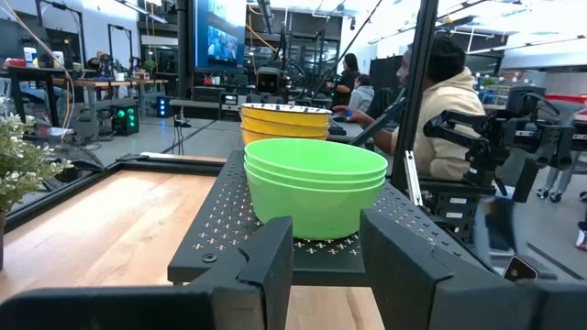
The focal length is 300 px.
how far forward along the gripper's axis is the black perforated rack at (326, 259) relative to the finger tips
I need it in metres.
0.078 m
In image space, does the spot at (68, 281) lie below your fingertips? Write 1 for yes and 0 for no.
1
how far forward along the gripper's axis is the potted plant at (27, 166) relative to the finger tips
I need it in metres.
0.207 m
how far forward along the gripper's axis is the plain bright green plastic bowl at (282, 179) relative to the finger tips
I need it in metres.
0.098 m
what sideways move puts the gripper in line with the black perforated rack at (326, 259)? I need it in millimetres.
right by 11 mm
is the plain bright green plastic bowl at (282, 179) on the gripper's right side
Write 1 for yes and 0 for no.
0
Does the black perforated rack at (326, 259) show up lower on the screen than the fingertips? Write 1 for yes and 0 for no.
1
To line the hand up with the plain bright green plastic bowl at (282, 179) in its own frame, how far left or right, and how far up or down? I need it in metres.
left by 0.020 m, down by 0.024 m
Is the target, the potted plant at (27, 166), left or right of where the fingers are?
left
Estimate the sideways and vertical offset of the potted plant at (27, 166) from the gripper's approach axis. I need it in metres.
left by 0.307 m, down by 0.054 m
